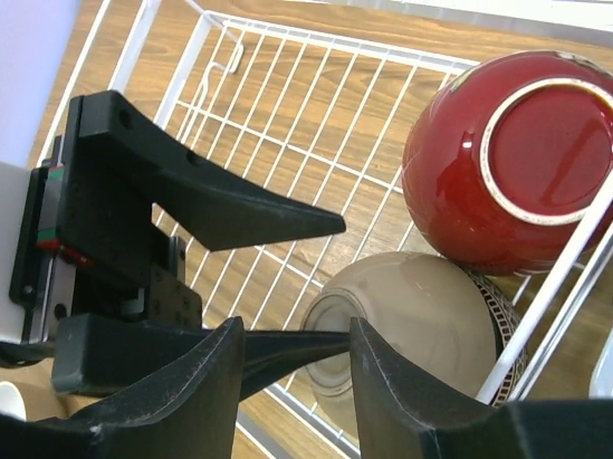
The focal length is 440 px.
the bowl at [513, 150] side relative to gripper (left/right)	right
claw tip to the dish rack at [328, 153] distance	269 mm
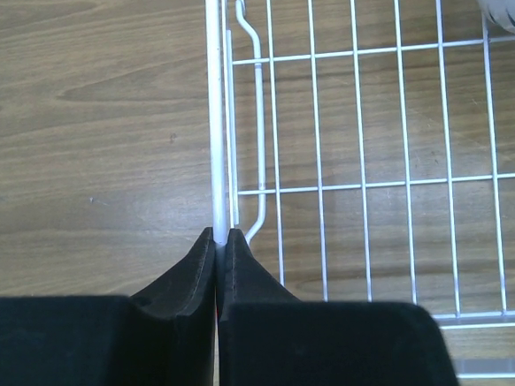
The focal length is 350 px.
the white bowl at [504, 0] side relative to gripper (left/right)	right
